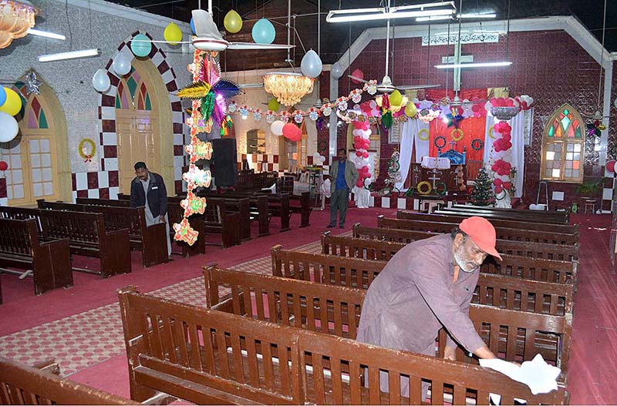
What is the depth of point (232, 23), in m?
7.176
